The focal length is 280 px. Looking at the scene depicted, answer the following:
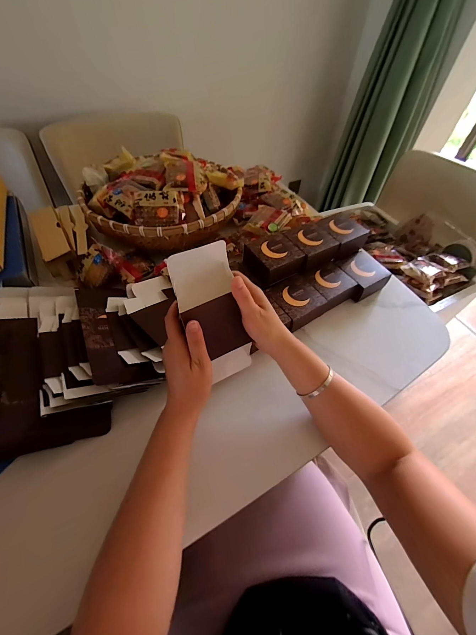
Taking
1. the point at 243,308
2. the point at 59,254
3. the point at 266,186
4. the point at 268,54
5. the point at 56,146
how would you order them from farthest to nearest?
the point at 268,54
the point at 56,146
the point at 266,186
the point at 59,254
the point at 243,308

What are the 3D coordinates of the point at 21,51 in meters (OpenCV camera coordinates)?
(-0.745, -0.923, 0.919)

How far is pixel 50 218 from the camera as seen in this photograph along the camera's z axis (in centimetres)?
56.0

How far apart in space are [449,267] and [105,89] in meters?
1.46

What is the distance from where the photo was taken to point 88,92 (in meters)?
1.11

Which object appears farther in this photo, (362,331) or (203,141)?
(203,141)

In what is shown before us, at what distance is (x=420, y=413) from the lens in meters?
1.17

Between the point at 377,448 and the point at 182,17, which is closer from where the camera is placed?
the point at 377,448

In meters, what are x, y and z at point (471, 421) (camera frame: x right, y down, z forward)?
(0.947, 0.416, 1.147)

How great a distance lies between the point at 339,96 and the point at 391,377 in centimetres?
149.6

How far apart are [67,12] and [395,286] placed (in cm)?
141.1

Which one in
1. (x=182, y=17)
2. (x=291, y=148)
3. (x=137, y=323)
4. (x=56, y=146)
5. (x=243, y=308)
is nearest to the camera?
(x=243, y=308)

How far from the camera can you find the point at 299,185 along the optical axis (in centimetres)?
155.4

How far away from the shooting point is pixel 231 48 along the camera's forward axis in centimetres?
119.1

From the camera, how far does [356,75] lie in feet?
4.09

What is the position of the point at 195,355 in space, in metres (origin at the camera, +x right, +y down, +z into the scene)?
(-0.051, 0.044, 0.342)

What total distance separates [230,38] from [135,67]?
439 millimetres

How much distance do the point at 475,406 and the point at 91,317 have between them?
1.46 m

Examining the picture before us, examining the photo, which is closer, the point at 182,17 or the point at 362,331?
the point at 362,331

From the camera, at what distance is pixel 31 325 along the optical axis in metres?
0.44

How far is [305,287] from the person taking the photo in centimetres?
53.1

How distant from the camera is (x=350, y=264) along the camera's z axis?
57.4 cm

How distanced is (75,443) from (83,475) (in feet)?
0.15
